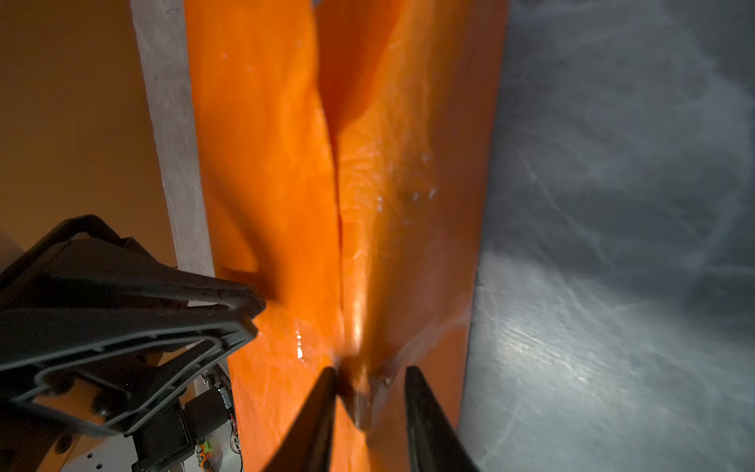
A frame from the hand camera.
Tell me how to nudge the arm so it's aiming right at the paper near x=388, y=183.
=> right 0.5 cm, up 6.6 cm
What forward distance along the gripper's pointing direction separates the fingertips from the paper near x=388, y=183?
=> 0.8 cm
